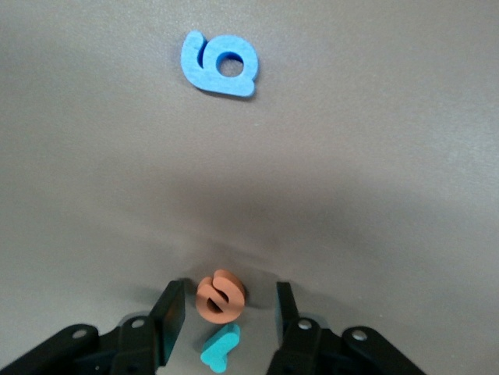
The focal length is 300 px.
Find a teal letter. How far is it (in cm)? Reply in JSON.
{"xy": [221, 348], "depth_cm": 16.1}
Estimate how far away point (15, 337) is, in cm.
16.8
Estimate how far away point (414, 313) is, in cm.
16.4
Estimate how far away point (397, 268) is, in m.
0.158
